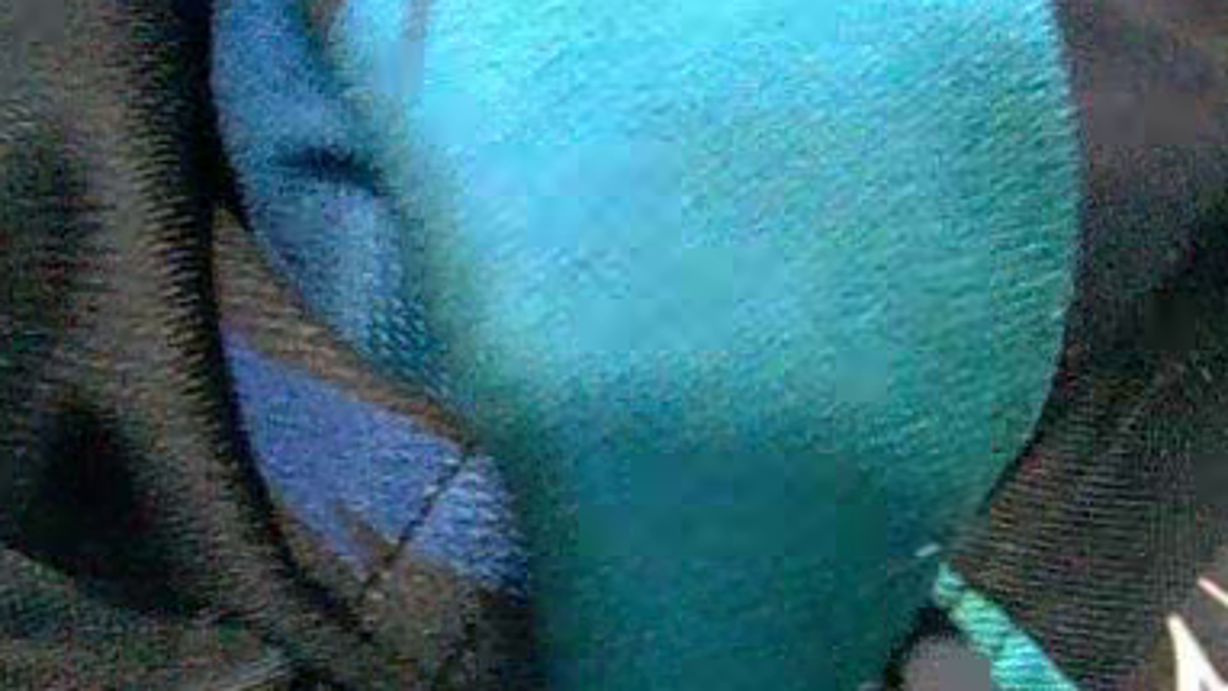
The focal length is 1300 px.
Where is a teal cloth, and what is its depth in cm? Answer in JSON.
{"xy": [708, 94], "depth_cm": 6.6}
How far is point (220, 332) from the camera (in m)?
0.085
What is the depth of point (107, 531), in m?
0.092
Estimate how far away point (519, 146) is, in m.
0.065
